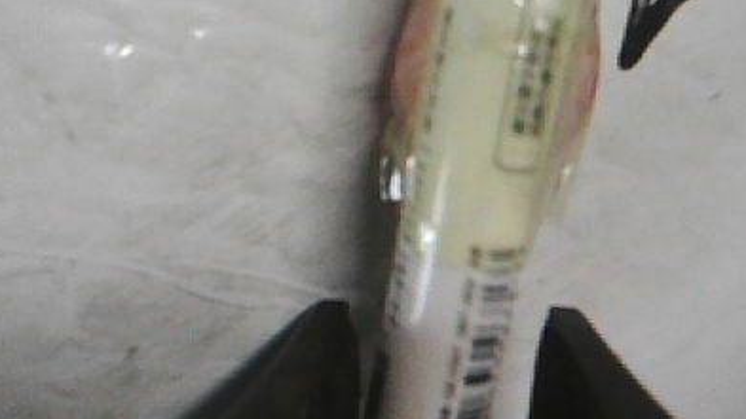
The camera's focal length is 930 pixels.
what is distance of the marker at pixel (x=498, y=148) to the camera
Reply in plain English. Along the camera's viewing axis, the marker at pixel (x=498, y=148) is 103mm out.
How far left/right must the TCP travel to sit in line with the marker at pixel (x=498, y=148)? Reply in plain English. The off-center distance of the marker at pixel (x=498, y=148) from the gripper centerline is 6mm right.
In the wrist cam, what up/down offset separates the end effector's pointing axis from the marker at pixel (x=498, y=148)? Reply in plain English. In the eye-in-hand camera, the up/down gap between the gripper's aim and the marker at pixel (x=498, y=148) is 31mm up.
